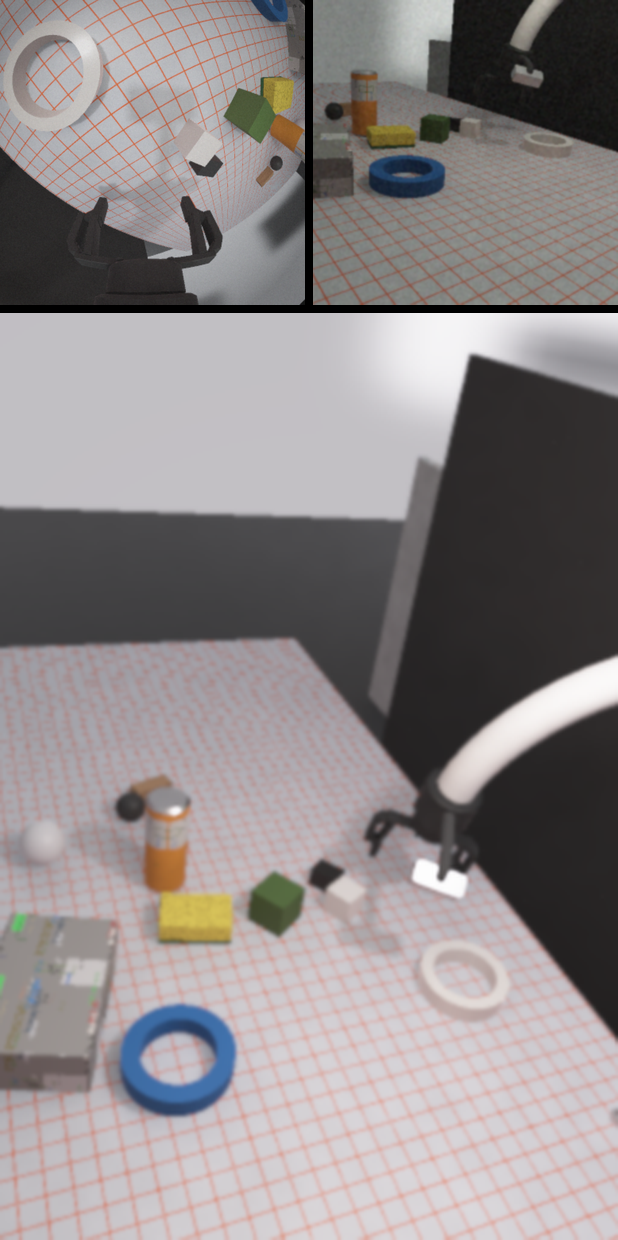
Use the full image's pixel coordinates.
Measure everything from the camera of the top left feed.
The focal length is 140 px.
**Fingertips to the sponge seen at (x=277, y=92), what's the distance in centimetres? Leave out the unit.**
25.1

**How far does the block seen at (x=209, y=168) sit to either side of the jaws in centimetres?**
9.2 right

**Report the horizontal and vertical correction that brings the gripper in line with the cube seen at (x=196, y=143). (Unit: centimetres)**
5.4 right; 7.1 up

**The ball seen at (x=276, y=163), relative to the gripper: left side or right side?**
right

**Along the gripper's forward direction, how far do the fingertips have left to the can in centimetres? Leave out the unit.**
2.1

